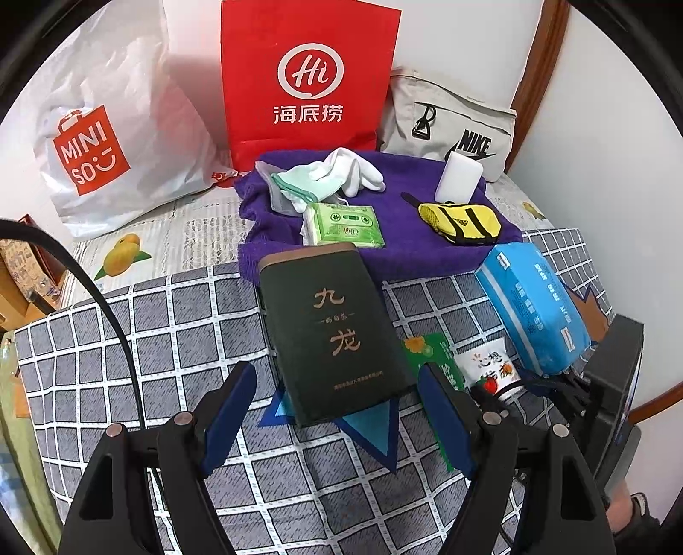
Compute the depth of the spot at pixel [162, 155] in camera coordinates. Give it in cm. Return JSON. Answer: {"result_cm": 21.5}
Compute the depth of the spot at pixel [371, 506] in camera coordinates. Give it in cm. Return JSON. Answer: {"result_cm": 14.9}
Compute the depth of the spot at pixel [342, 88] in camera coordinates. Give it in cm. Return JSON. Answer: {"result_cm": 27.0}
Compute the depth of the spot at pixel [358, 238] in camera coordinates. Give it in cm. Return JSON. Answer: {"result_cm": 24.7}
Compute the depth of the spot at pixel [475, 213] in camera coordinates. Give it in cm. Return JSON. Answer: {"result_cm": 31.5}
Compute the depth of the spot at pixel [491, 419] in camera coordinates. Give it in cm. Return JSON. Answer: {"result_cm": 6.9}
